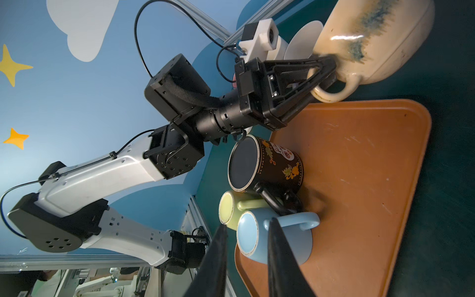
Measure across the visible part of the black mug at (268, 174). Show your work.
True size ≈ 14.6 cm
Endpoints: (229, 158), (299, 188)
Size in the image = sqrt((299 - 229)^2 + (188 - 158)^2) = 76 px
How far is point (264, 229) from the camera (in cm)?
24.3
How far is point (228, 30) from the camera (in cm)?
74.5
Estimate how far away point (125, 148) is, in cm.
25.7
